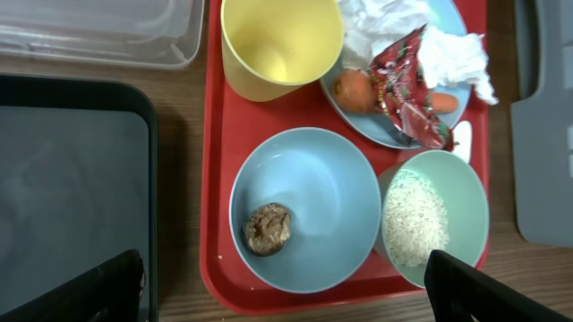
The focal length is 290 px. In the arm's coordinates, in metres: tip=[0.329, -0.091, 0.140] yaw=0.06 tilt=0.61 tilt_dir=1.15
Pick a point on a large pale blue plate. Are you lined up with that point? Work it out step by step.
Large pale blue plate: at (374, 126)
Spot straight below the gripper: (235, 222)
Error right in the picture ≈ 0.132 m
Error up in the picture ≈ 0.081 m
Picture right, in the arm's axes = (cos(yaw), sin(yaw)) = (cos(0.06), sin(0.06)) = (0.998, 0.060)
Picture up, in the arm's axes = (-sin(yaw), cos(yaw)) = (-0.060, 0.998)
Move = error right · picture right + error up · picture up = 0.132 · (0.998, 0.060) + 0.081 · (-0.060, 0.998) = (0.127, 0.089) m
New position = tip + move = (0.329, -0.091) + (0.127, 0.089) = (0.456, -0.002) m
Length of the move = √(0.127² + 0.089²) = 0.155 m
Lined up (within 0.02 m)? 0.155 ≥ 0.02, so no
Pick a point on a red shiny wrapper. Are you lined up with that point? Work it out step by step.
Red shiny wrapper: at (397, 72)
Spot straight below the gripper: (235, 222)
Error right in the picture ≈ 0.123 m
Error up in the picture ≈ 0.116 m
Picture right, in the arm's axes = (cos(yaw), sin(yaw)) = (cos(0.06), sin(0.06)) = (0.998, 0.060)
Picture up, in the arm's axes = (-sin(yaw), cos(yaw)) = (-0.060, 0.998)
Move = error right · picture right + error up · picture up = 0.123 · (0.998, 0.060) + 0.116 · (-0.060, 0.998) = (0.116, 0.123) m
New position = tip + move = (0.329, -0.091) + (0.116, 0.123) = (0.445, 0.032) m
Length of the move = √(0.116² + 0.123²) = 0.169 m
Lined up (within 0.02 m)? 0.169 ≥ 0.02, so no
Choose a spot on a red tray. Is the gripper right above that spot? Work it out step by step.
Red tray: at (242, 121)
Spot straight below the gripper: (235, 222)
Error right in the picture ≈ 0.009 m
Error up in the picture ≈ 0.079 m
Picture right, in the arm's axes = (cos(yaw), sin(yaw)) = (cos(0.06), sin(0.06)) = (0.998, 0.060)
Picture up, in the arm's axes = (-sin(yaw), cos(yaw)) = (-0.060, 0.998)
Move = error right · picture right + error up · picture up = 0.009 · (0.998, 0.060) + 0.079 · (-0.060, 0.998) = (0.004, 0.079) m
New position = tip + move = (0.329, -0.091) + (0.004, 0.079) = (0.333, -0.012) m
Length of the move = √(0.004² + 0.079²) = 0.079 m
Lined up (within 0.02 m)? 0.079 ≥ 0.02, so no
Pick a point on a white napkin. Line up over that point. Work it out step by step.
White napkin: at (380, 21)
Spot straight below the gripper: (235, 222)
Error right in the picture ≈ 0.116 m
Error up in the picture ≈ 0.163 m
Picture right, in the arm's axes = (cos(yaw), sin(yaw)) = (cos(0.06), sin(0.06)) = (0.998, 0.060)
Picture up, in the arm's axes = (-sin(yaw), cos(yaw)) = (-0.060, 0.998)
Move = error right · picture right + error up · picture up = 0.116 · (0.998, 0.060) + 0.163 · (-0.060, 0.998) = (0.106, 0.170) m
New position = tip + move = (0.329, -0.091) + (0.106, 0.170) = (0.435, 0.079) m
Length of the move = √(0.106² + 0.170²) = 0.200 m
Lined up already (within 0.02 m)? 0.200 ≥ 0.02, so no
